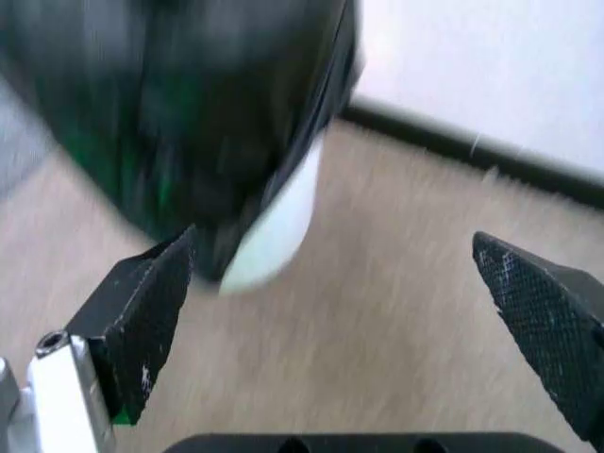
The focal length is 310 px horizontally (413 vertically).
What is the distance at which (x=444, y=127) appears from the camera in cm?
56.5

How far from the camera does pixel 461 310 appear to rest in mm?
467

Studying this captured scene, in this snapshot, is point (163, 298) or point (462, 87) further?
point (462, 87)

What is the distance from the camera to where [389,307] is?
47.5 cm

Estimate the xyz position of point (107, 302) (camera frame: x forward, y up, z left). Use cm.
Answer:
(7.7, -1.4, 4.8)

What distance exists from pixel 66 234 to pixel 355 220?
50.8 cm

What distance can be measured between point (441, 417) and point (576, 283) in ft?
1.209

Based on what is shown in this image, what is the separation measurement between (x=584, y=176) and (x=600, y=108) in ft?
0.304

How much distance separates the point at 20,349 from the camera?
1.386ft

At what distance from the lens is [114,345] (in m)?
0.069

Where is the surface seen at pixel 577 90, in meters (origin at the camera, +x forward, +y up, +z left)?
(0.449, 0.155, -0.416)

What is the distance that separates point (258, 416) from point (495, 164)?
51.8 centimetres

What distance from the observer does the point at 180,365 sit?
16.42 inches

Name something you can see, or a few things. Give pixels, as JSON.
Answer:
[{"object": "bag", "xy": [189, 94]}]

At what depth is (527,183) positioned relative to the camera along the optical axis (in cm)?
59.1

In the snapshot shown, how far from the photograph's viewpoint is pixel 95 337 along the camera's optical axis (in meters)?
0.067

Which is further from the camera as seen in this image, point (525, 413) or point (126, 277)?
point (525, 413)

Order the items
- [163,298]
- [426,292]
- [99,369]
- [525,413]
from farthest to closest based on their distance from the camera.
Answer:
1. [426,292]
2. [525,413]
3. [163,298]
4. [99,369]
